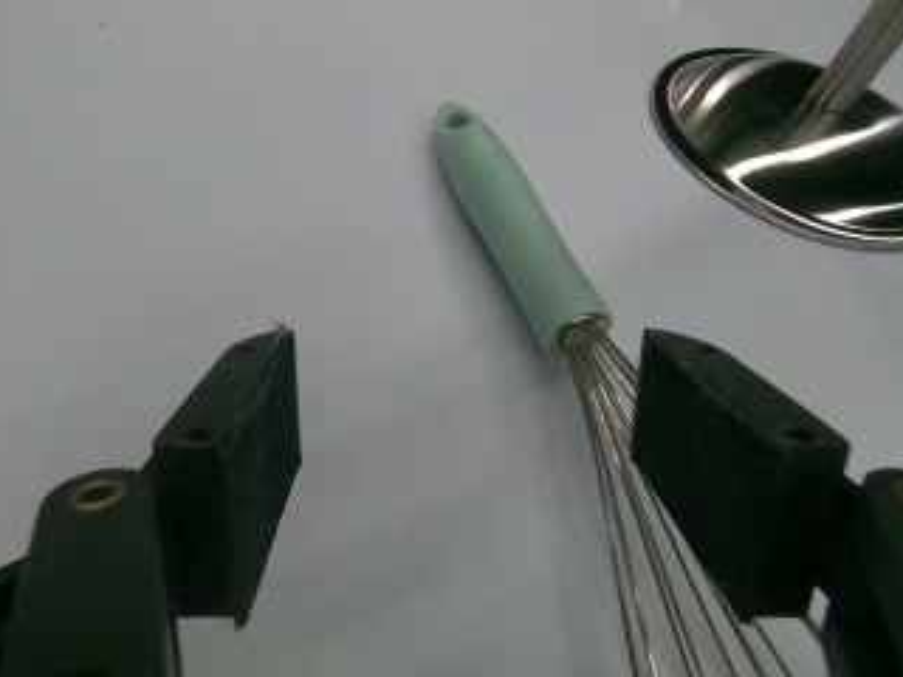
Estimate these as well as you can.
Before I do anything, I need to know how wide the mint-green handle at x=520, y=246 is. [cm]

2.4

